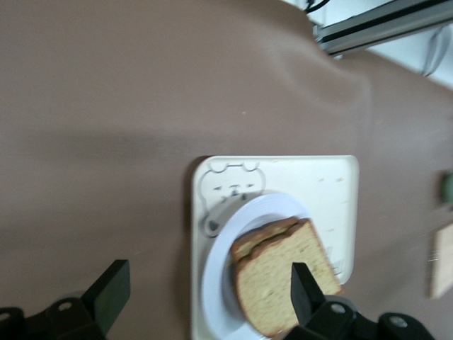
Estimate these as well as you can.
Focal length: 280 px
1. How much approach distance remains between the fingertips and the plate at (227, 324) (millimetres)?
It's 182 mm.
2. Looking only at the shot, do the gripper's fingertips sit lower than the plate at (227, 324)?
No.
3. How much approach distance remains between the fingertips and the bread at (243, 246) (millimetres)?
It's 197 mm.
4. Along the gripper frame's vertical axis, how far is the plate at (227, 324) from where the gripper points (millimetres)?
The gripper should go 152 mm down.
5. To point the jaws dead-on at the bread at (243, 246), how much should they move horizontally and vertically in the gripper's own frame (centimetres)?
It's 2.9 cm right and 5.2 cm down.
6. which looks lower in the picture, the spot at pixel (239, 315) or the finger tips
The spot at pixel (239, 315) is lower in the picture.
